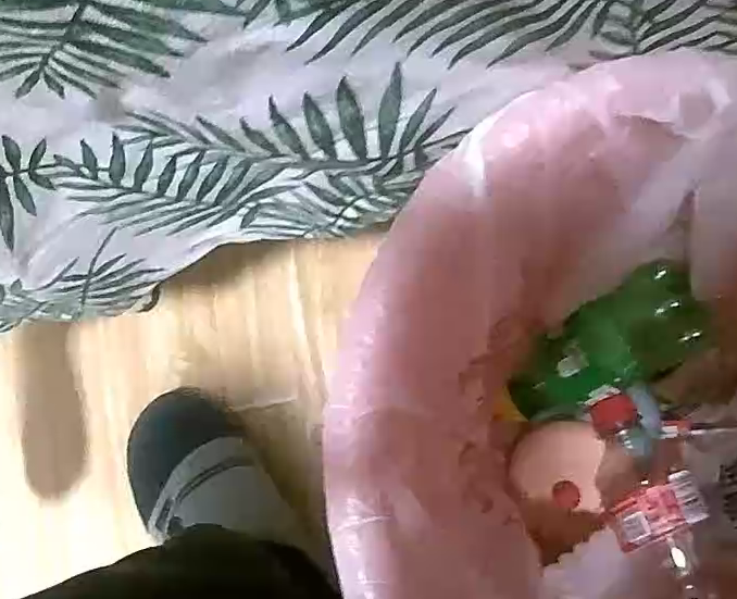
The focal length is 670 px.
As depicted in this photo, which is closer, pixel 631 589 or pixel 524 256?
pixel 524 256

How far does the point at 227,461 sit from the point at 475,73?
13.02 inches

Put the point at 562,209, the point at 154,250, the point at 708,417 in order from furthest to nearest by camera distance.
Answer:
the point at 708,417
the point at 154,250
the point at 562,209

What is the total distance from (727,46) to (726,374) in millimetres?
255

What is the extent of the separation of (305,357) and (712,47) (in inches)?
14.57

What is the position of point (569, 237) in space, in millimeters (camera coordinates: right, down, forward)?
(88, -30, 288)

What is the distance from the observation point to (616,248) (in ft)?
1.02

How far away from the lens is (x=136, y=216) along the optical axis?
27.8cm

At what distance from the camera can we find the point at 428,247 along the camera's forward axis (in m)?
0.22

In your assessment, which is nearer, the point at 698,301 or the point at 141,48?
the point at 141,48

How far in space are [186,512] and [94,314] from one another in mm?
164

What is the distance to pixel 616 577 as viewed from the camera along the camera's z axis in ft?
1.09

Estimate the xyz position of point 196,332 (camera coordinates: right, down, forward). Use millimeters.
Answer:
(-139, 23, 531)

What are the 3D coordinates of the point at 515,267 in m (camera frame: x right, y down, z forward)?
(0.062, -0.014, 0.280)

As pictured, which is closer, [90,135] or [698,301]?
[90,135]

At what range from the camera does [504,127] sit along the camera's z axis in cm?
21.9

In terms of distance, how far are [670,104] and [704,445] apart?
0.830 ft

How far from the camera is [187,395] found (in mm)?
499

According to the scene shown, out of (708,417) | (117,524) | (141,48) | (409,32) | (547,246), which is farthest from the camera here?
(117,524)

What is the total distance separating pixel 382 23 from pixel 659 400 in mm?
324

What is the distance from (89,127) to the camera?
200 mm

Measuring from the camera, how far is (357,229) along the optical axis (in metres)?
0.33

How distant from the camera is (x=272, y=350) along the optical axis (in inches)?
20.19
